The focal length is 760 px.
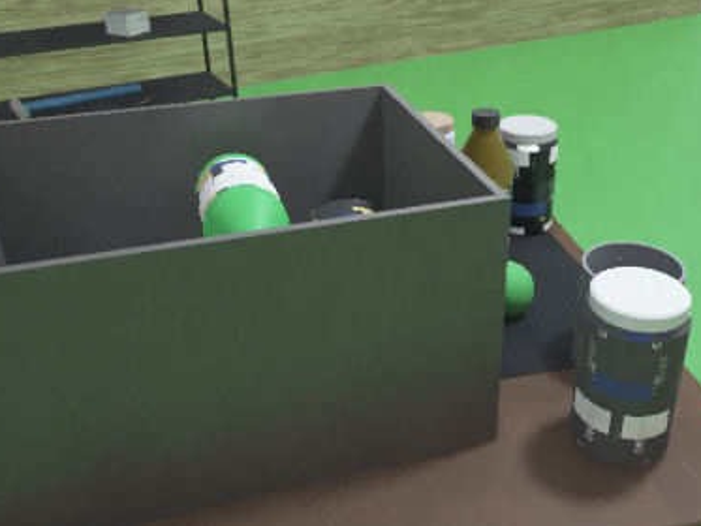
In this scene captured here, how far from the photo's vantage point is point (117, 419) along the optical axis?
1.718 feet

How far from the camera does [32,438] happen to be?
0.514 meters

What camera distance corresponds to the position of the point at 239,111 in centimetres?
74.1

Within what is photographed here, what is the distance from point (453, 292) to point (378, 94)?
0.300 meters

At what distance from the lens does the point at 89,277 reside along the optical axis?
0.469 meters

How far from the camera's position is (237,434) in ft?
1.822

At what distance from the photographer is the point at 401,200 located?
2.501 ft

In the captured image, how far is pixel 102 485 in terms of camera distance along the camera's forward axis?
1.792 feet

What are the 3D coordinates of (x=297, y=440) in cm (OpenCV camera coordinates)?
(-3.8, 13.1, 57.2)

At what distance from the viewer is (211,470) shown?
0.565 m

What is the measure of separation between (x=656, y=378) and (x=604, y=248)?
7.19 inches

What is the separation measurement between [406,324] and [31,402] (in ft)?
0.827

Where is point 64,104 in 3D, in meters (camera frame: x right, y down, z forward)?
(-0.738, -0.413, 1.988)

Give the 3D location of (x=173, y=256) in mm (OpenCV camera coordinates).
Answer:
(-109, -4, 477)

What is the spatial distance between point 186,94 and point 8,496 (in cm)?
165.8

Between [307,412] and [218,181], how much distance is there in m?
0.217

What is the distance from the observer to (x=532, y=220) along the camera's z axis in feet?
3.005
